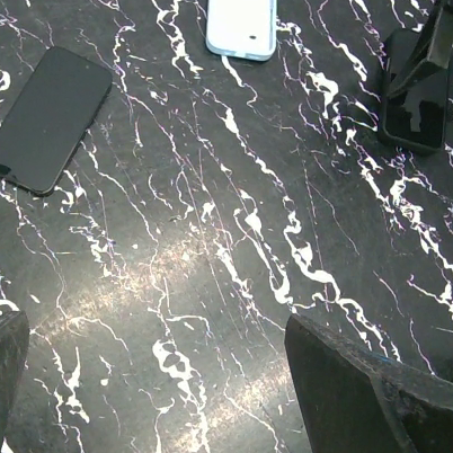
Any idea how wide the phone @ [41, 132] is? Roughly is fine. Don't use digits.
Seven centimetres

